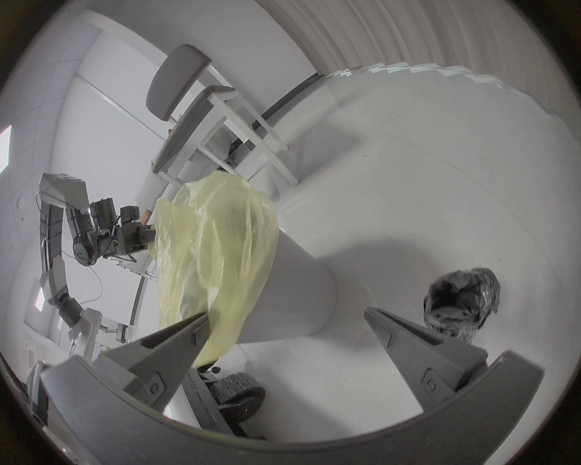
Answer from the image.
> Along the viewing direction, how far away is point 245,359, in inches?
14.0 in.
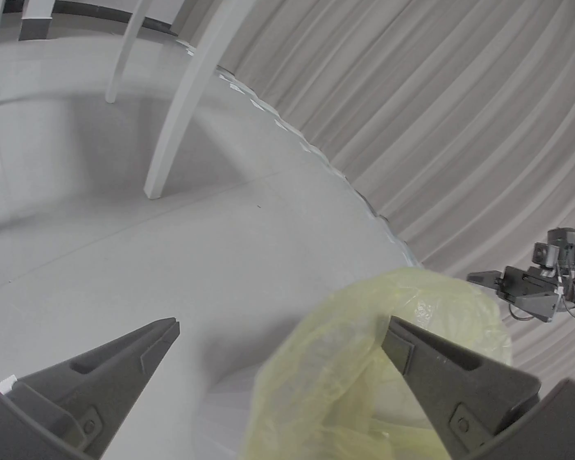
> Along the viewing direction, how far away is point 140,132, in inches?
16.8 in.
